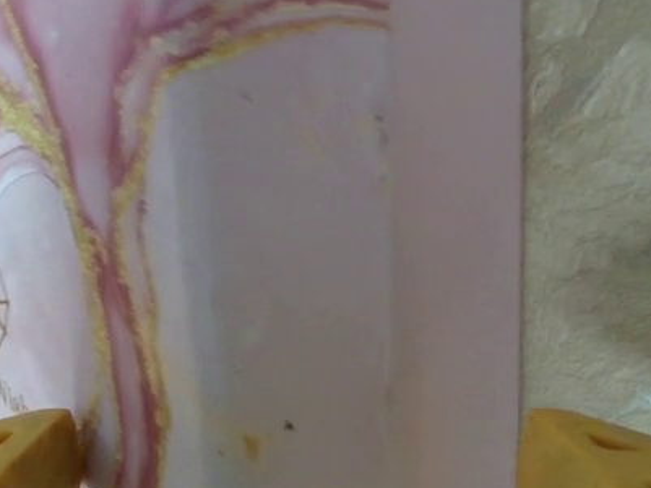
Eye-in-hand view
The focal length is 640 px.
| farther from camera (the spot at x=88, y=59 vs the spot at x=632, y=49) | The spot at x=632, y=49 |
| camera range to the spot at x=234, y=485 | 3.0 inches |
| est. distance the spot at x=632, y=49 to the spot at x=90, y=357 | 3.6 inches |
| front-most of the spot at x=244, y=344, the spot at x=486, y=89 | The spot at x=244, y=344 |
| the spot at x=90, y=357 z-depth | 3.5 inches |
